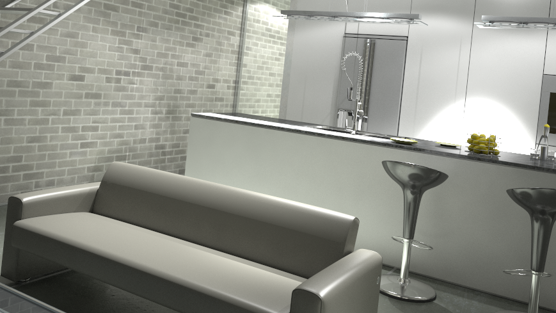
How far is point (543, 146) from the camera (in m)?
4.46
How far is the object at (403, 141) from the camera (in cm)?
470.0
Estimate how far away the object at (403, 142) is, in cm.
470.0
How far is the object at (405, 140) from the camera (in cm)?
470.0
